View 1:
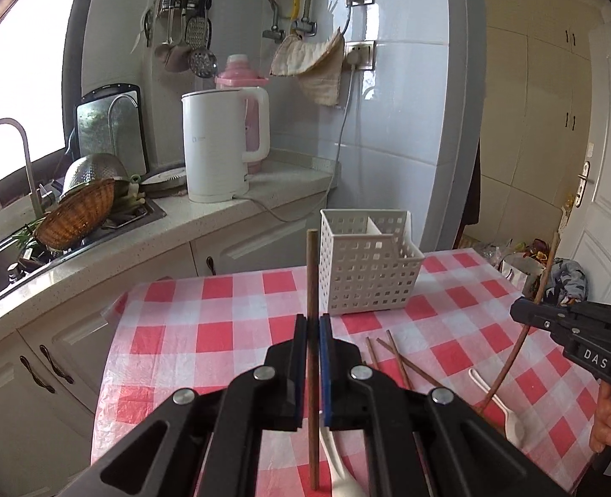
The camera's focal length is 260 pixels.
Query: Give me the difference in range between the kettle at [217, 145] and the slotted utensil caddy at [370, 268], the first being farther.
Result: 140 millimetres
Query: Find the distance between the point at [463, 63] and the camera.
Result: 478 millimetres
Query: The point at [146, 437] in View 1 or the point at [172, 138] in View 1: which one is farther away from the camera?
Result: The point at [172, 138] in View 1
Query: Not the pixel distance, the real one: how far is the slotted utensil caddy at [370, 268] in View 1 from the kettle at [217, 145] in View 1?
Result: 389 millimetres
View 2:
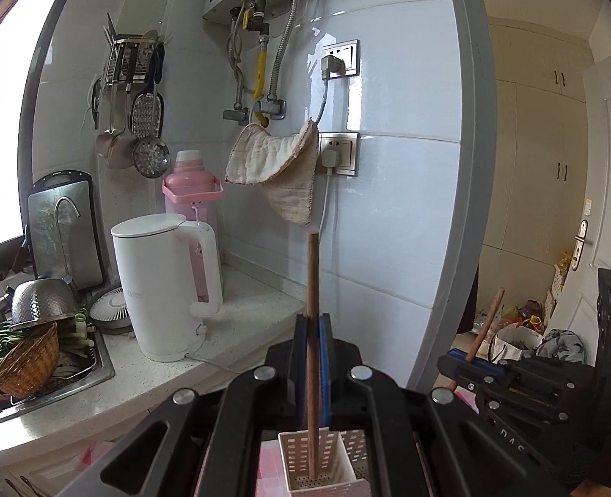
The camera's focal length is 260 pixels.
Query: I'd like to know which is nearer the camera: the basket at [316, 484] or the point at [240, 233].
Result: The basket at [316, 484]
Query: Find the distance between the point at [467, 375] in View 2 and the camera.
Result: 141 millimetres
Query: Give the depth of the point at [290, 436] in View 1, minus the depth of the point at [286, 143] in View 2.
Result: -234 millimetres
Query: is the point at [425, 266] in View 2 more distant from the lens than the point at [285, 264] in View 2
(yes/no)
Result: No
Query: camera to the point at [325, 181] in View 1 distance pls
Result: 722 millimetres
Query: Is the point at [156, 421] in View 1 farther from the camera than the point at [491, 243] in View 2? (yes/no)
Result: No
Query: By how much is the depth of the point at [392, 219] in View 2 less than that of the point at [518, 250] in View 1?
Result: 1170 millimetres
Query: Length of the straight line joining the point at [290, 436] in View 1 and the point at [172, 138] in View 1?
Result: 880 millimetres
